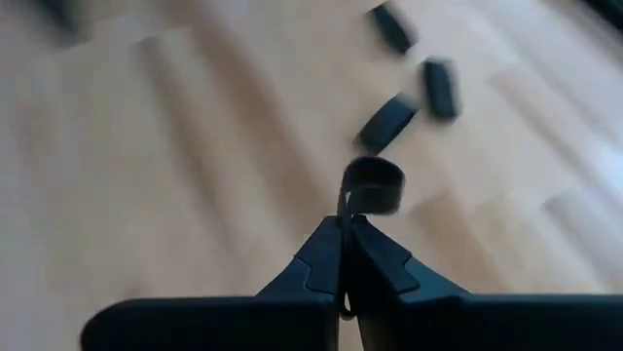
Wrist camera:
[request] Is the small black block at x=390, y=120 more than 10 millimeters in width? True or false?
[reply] true
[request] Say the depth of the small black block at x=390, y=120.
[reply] 24.2 centimeters
